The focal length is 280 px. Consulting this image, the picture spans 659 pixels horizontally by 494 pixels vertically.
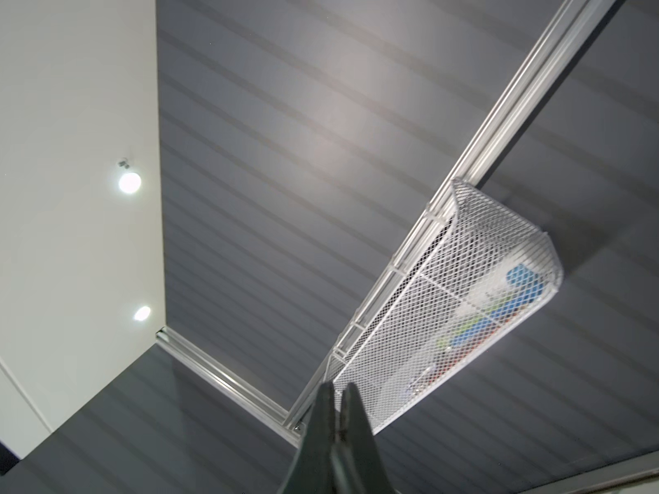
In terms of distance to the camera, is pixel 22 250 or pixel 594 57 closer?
pixel 594 57

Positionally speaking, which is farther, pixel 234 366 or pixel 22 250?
pixel 22 250

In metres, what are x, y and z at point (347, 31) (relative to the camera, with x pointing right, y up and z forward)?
(0.021, 0.235, 0.316)

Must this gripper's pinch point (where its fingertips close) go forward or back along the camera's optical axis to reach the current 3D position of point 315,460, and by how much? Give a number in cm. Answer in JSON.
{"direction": "back", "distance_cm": 3.2}

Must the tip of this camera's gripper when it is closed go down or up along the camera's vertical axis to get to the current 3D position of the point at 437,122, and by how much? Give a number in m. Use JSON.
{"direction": "up", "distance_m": 0.188}

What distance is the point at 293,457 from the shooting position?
2.626 feet

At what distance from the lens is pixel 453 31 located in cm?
27.8

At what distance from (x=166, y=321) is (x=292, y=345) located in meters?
0.47

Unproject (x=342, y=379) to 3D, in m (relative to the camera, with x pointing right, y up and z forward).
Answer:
(0.025, -0.237, 0.534)

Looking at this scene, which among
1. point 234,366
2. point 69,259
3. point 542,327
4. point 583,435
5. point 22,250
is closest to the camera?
point 542,327

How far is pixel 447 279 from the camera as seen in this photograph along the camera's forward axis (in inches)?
10.92

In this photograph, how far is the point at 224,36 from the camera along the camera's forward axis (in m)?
0.38

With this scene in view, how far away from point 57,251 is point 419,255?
53.07 inches

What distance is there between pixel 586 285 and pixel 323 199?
37.1 centimetres

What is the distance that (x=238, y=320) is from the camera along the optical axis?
708mm

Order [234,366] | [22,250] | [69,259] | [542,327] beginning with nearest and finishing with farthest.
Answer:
1. [542,327]
2. [234,366]
3. [22,250]
4. [69,259]

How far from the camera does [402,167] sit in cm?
36.5

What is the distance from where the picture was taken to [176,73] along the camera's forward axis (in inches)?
17.17

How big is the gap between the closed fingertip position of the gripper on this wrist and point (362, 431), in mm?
26

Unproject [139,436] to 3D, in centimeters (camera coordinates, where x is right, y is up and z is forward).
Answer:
(-47.2, -44.4, 72.1)

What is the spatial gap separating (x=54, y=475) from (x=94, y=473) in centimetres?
7.2

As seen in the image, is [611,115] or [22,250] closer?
[611,115]

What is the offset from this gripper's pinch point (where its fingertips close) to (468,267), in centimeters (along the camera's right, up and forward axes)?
(13.4, 3.0, 17.2)

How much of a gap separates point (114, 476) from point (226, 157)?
0.73 metres

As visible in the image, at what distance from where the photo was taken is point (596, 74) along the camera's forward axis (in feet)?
0.82

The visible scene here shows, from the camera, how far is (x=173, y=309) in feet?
2.70

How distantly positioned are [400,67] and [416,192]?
0.14 m
